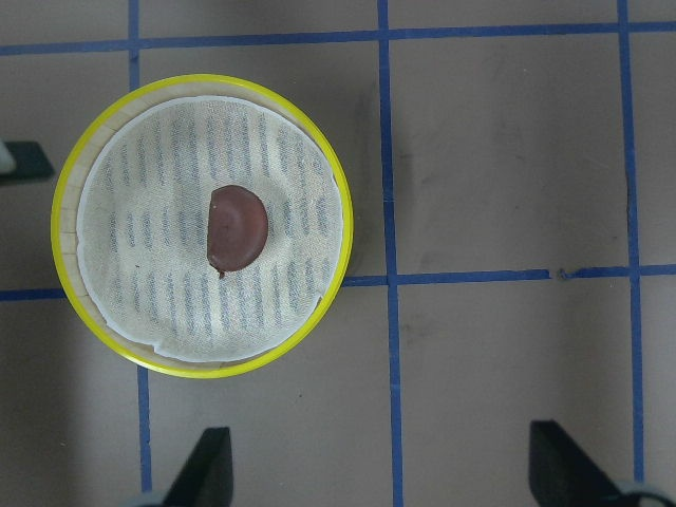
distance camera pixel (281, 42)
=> 472 mm
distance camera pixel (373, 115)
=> 473 mm
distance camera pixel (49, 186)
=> 470 mm
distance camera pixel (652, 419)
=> 474 mm
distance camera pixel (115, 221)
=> 427 mm
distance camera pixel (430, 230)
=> 473 mm
